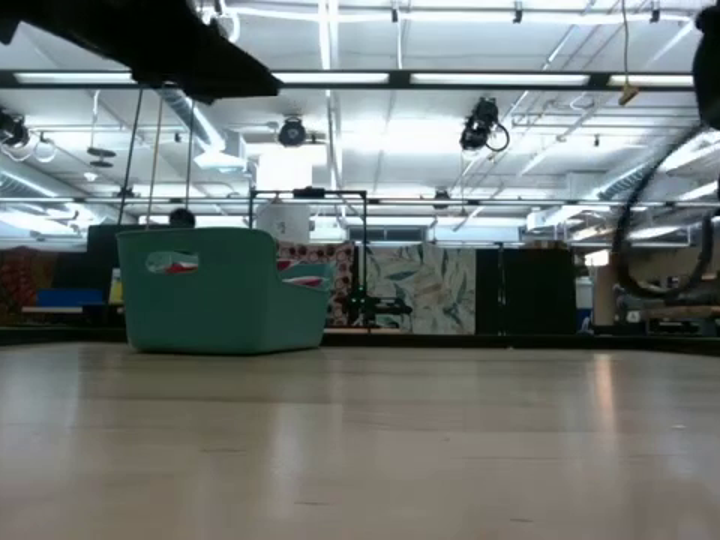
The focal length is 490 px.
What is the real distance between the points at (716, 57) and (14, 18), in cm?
45.3
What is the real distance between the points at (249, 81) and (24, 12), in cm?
16.9
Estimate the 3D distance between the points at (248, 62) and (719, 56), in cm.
26.4
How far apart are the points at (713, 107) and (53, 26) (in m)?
0.349
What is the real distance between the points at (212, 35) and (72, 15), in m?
0.081
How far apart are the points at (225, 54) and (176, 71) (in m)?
0.033
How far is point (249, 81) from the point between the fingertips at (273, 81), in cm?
2.3
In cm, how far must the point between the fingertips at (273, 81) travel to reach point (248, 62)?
2.5
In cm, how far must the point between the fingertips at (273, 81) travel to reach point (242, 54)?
2.9
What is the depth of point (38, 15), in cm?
33.3
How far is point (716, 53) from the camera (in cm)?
25.5
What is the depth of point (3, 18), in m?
0.351
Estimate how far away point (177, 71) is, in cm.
30.8
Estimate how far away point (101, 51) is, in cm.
27.3
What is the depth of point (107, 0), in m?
0.269
